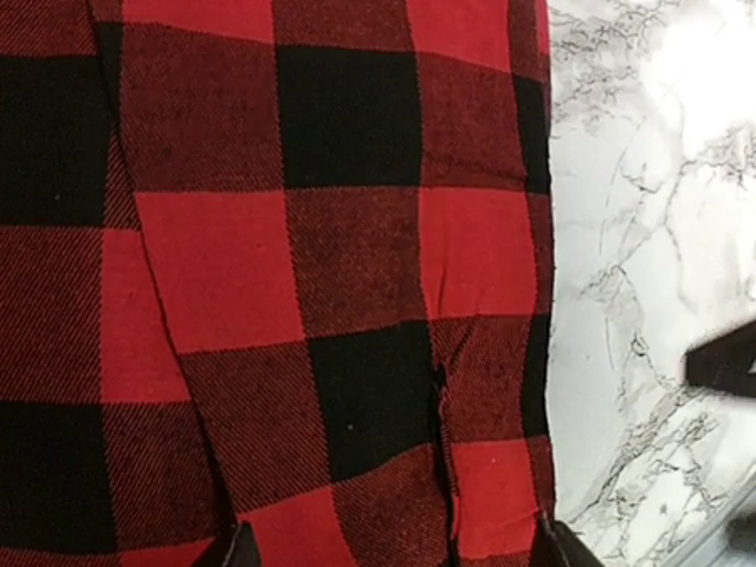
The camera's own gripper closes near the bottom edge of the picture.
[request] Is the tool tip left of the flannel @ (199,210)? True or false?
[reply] False.
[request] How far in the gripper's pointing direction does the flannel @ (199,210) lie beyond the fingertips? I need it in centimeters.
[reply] 5.9 centimetres.
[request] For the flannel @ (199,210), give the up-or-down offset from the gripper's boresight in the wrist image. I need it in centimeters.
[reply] Up by 4.4 centimetres.
